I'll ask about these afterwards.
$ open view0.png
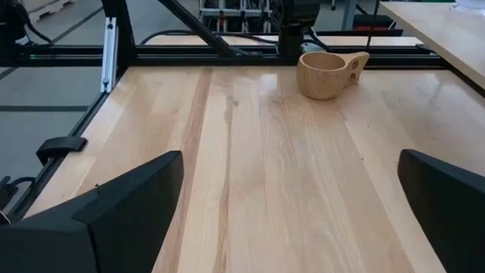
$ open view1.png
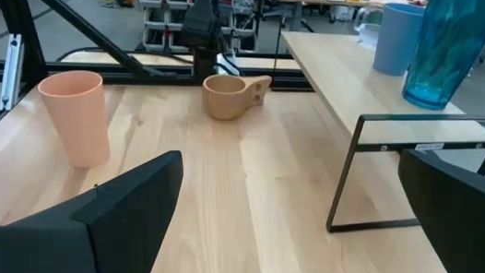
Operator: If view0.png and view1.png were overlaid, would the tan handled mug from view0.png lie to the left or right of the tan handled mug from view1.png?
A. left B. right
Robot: B
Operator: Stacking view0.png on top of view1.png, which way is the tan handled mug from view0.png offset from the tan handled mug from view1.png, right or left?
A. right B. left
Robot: A
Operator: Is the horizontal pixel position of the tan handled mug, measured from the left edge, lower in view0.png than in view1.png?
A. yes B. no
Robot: B
